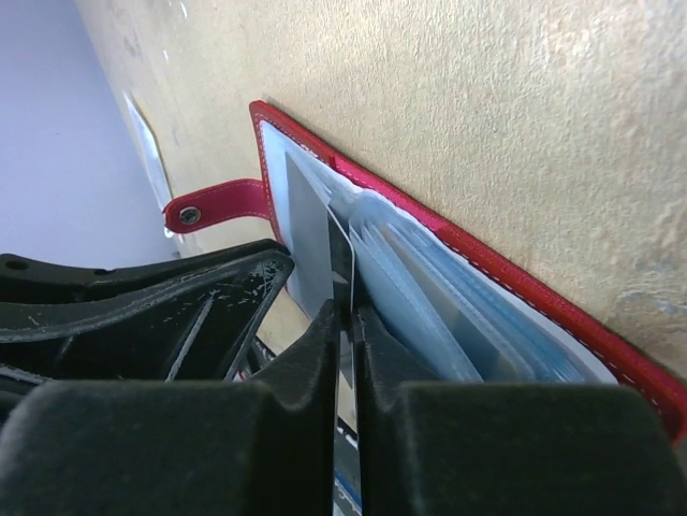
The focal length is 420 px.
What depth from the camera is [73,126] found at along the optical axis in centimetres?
60.2

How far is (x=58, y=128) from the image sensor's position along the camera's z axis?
59.3cm

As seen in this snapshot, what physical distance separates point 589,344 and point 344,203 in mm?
75

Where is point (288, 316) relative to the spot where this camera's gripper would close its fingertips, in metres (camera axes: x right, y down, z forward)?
(-0.038, 0.018, 0.118)

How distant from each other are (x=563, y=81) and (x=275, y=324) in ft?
0.865

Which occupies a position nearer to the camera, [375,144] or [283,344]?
[375,144]

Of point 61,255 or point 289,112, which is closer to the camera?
point 289,112

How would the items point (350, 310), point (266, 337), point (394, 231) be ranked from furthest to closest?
point (266, 337), point (350, 310), point (394, 231)

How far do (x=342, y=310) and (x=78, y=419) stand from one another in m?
0.108

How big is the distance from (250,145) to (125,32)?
0.243m

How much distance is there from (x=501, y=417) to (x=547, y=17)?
6.1 cm

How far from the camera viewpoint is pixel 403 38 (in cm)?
8.9

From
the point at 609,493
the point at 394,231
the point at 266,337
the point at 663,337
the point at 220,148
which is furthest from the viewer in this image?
the point at 266,337

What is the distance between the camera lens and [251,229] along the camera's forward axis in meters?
0.254

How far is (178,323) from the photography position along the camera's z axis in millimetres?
170

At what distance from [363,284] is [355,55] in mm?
66

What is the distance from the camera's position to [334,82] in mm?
117

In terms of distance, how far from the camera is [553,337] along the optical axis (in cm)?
8.1

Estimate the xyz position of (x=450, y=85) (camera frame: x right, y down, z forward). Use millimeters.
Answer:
(20, -36, 84)

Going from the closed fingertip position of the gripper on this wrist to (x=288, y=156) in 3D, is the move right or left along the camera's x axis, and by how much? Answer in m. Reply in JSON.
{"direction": "left", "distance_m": 0.021}

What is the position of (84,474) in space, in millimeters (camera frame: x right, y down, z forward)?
(-19, 15, 30)

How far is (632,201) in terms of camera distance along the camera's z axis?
0.063 meters

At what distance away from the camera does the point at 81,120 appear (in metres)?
0.605

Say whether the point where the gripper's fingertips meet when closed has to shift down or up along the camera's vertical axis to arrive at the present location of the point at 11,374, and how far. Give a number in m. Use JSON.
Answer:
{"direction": "down", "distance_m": 0.022}

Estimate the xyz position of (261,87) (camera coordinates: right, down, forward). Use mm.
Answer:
(-34, -67, 160)

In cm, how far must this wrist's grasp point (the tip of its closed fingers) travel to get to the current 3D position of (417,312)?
3.9

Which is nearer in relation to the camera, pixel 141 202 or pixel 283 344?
pixel 283 344
